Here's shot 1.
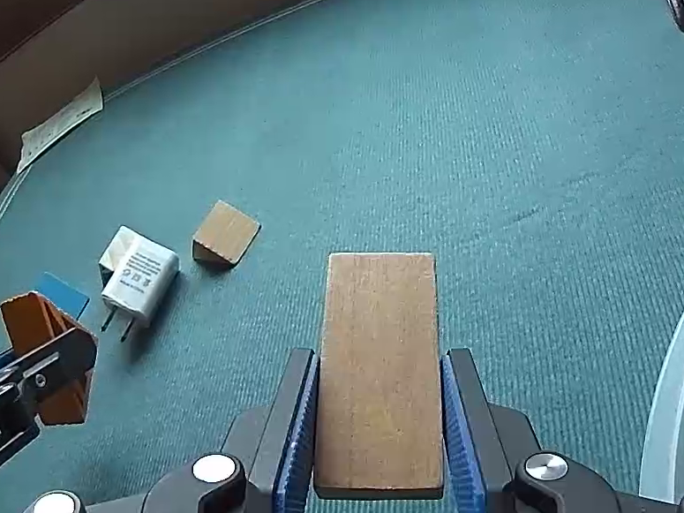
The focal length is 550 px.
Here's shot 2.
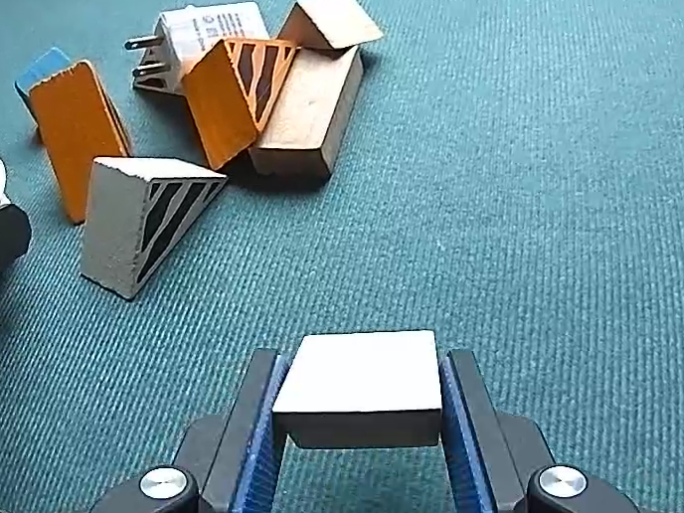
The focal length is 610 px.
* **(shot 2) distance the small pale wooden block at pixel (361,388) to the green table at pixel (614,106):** 15.2 cm.
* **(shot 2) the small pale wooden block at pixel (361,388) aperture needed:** 3.0 cm.
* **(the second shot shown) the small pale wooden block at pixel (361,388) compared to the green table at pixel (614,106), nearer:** The small pale wooden block.
